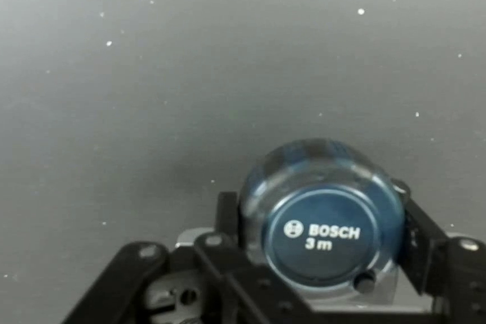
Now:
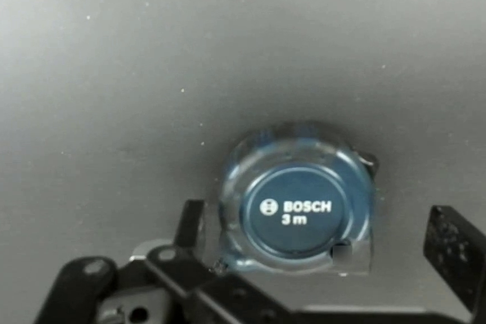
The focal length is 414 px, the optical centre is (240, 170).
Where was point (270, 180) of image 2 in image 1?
moved
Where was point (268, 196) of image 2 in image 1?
moved
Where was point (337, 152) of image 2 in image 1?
moved
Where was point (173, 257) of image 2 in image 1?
on the gripper
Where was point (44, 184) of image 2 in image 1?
out of view
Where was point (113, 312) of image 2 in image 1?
on the gripper
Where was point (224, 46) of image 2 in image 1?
out of view
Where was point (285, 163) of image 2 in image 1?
moved
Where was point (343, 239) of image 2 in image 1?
moved
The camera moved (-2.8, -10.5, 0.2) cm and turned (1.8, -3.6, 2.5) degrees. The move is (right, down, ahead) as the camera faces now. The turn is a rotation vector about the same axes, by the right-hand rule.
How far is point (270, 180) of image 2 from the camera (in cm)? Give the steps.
In image 1: it moved, so can't triangulate
Depth ~ 15.0 cm
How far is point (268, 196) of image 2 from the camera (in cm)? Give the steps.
In image 1: it moved, so can't triangulate
Depth ~ 15.2 cm
